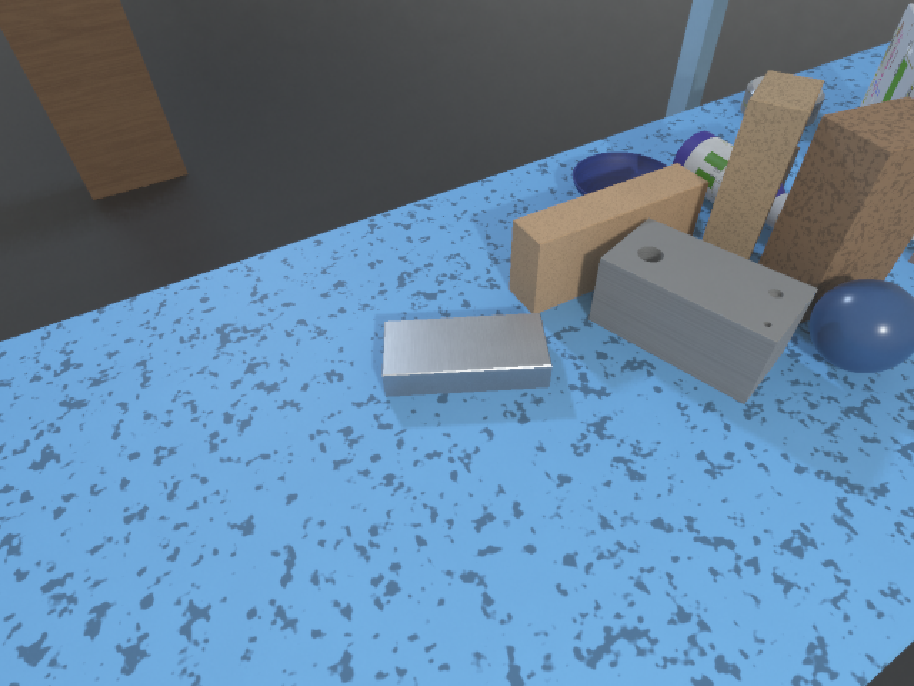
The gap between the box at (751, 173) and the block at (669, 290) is 0.042 m.
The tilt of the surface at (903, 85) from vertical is 0°.
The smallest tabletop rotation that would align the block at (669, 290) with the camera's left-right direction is 43°.
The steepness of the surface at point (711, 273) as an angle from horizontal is 0°.
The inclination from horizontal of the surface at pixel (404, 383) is 90°.
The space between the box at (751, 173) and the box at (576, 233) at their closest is 0.011 m.
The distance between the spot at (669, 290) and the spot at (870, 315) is 0.129 m.
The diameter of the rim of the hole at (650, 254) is 0.019 m.
